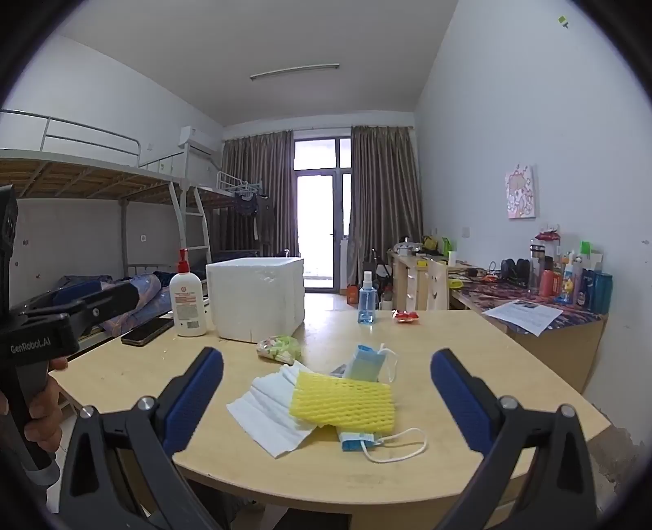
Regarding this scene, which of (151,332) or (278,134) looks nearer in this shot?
(151,332)

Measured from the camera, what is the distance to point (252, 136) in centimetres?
369.9

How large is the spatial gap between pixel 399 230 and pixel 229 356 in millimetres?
3574

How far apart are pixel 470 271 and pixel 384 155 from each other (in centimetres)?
290.7

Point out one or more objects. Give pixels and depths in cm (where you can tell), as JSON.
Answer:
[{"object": "open white foam box", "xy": [254, 297], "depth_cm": 46.6}, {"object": "yellow foam net", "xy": [342, 402]}]

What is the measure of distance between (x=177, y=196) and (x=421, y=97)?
134.67 inches

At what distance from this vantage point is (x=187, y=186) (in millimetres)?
1866

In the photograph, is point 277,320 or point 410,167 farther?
point 410,167

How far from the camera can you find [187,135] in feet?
8.739

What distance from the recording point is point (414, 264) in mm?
1837

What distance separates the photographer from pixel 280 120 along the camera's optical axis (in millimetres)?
3635

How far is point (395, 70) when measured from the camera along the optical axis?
223.9cm

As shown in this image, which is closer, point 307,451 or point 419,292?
point 307,451

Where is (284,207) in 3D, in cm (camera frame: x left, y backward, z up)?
(67.0, -382.2, 112.0)

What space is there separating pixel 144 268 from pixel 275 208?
88.73 inches

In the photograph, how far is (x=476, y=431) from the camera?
62 mm

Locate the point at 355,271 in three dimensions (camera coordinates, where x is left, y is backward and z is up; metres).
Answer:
(-0.441, -3.788, 0.101)

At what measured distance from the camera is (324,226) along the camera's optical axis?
398.1 centimetres
